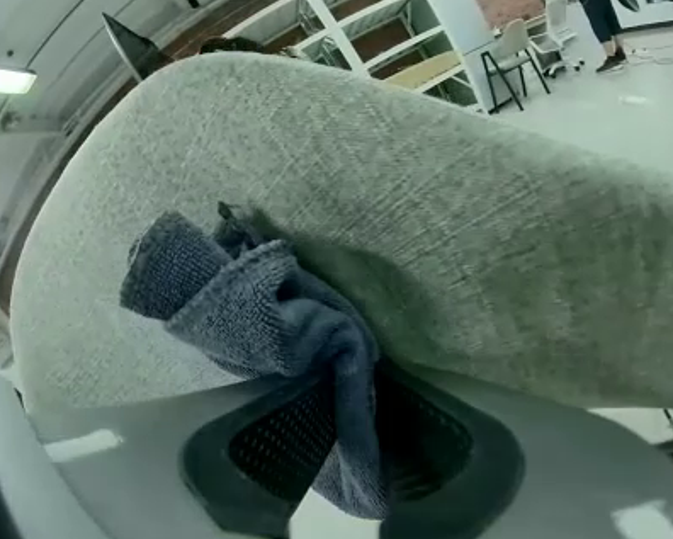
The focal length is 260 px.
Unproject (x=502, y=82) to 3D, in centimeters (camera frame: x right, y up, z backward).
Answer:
(155.9, 174.9, -175.4)

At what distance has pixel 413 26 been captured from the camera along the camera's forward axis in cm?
186.0

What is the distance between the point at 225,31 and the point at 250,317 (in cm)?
311.0

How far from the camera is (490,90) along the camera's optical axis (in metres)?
1.814

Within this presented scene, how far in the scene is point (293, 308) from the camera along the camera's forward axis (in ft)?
0.248

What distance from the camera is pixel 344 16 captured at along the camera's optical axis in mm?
1863

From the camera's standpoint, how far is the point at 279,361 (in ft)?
0.243

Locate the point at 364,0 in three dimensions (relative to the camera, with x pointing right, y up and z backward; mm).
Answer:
(226, 2726, -1790)

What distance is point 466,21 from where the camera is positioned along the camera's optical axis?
4.974 ft

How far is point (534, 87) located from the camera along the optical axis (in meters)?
1.801

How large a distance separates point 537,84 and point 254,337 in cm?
331.9

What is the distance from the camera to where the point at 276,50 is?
6.432 feet

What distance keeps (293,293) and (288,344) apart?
1.6 centimetres

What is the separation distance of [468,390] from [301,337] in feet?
0.170

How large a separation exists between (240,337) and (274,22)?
2697 millimetres

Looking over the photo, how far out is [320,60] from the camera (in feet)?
6.702

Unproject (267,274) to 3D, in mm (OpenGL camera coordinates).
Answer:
(-20, -2, -76)

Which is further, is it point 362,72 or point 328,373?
point 362,72

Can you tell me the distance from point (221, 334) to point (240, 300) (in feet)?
0.042
